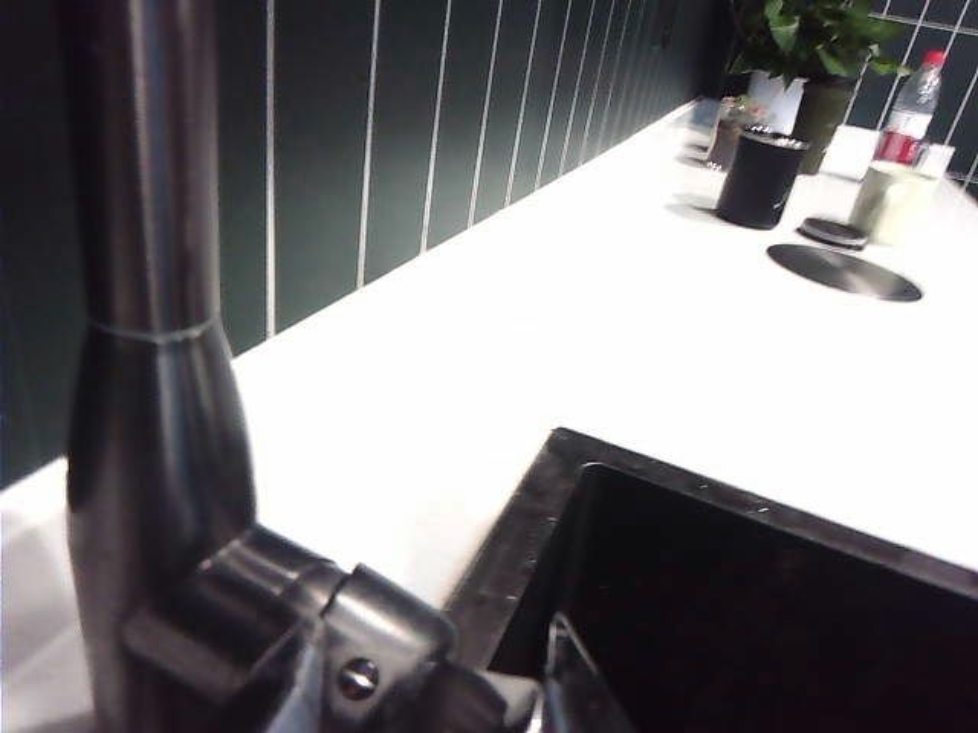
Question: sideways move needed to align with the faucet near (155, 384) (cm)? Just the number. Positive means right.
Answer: -6.1

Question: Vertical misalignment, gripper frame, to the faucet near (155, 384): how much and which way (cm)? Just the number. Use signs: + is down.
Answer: -0.9

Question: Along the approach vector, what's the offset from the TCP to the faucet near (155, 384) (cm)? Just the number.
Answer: 5.5

